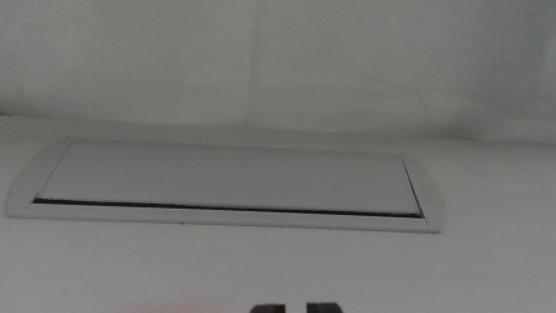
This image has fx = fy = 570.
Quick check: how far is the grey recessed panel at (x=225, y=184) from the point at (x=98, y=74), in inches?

6.9

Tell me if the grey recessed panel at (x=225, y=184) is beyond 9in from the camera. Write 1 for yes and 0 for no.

1

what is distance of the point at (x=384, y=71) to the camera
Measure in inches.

21.2

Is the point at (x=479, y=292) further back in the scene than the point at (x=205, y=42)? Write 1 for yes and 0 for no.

0

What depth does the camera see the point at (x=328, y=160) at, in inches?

20.4

